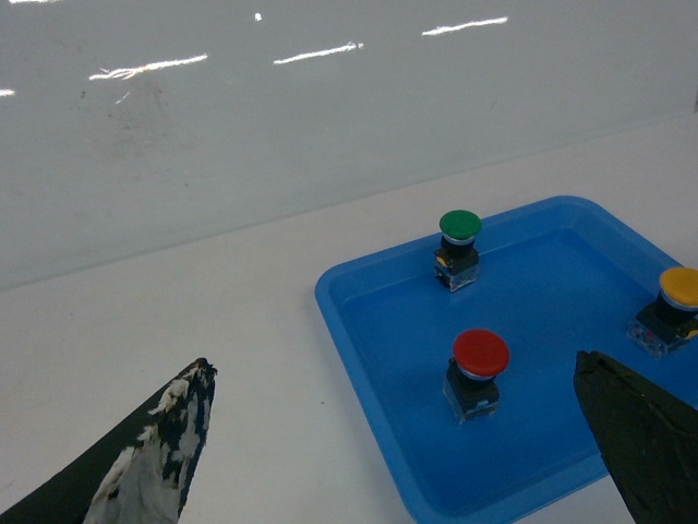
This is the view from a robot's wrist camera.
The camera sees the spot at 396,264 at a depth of 443 millimeters.
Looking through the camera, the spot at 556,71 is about 603 millimeters away.
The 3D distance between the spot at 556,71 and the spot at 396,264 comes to 393 millimeters.
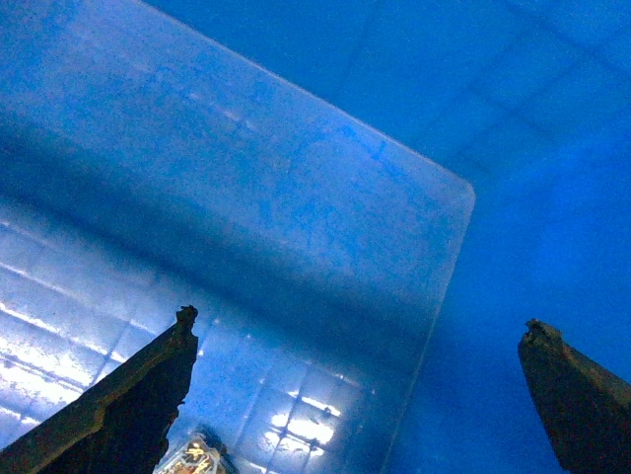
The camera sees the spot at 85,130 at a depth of 243 millimeters.
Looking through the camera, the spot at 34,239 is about 226 millimeters away.
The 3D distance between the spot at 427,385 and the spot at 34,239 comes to 249 millimeters.
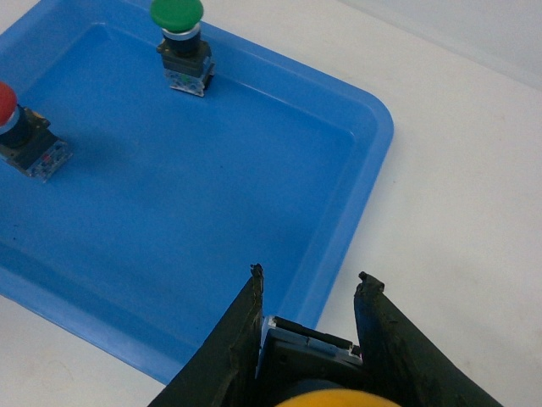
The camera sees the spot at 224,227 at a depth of 260 millimeters.
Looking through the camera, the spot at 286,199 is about 274 millimeters away.
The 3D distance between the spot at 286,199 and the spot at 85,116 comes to 185 millimeters.
